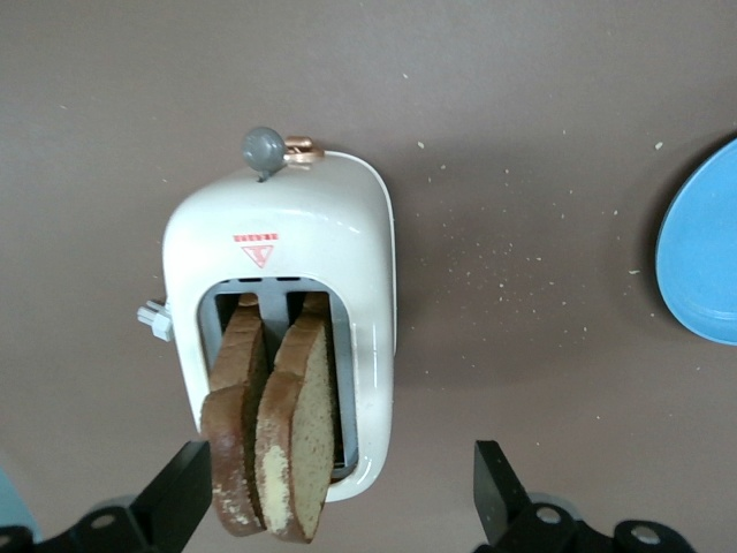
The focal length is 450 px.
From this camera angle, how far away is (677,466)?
48.3 centimetres

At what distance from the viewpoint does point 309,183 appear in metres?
0.247

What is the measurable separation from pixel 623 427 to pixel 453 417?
18.0cm

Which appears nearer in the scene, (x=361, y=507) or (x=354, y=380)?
(x=354, y=380)

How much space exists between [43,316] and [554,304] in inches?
19.95

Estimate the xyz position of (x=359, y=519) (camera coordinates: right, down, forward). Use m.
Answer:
(-0.015, 0.284, 0.531)

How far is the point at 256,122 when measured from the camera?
37.3 cm

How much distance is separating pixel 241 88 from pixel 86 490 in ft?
1.645

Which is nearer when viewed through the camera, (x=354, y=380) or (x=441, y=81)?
(x=354, y=380)

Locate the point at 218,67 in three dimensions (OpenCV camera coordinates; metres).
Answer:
(-0.125, -0.174, 0.359)

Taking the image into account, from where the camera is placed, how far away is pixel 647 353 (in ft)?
1.427

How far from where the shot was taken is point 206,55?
357mm

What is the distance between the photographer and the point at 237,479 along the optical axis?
8.25 inches

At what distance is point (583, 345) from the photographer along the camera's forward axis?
0.435 meters

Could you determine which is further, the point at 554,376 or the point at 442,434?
the point at 442,434

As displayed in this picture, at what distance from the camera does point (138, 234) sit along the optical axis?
412mm

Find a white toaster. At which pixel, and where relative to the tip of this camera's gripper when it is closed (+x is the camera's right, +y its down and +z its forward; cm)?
[289, 265], offset (-3.5, -7.1, 8.1)

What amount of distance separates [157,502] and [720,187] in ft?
1.476

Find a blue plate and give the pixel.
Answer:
(705,255)
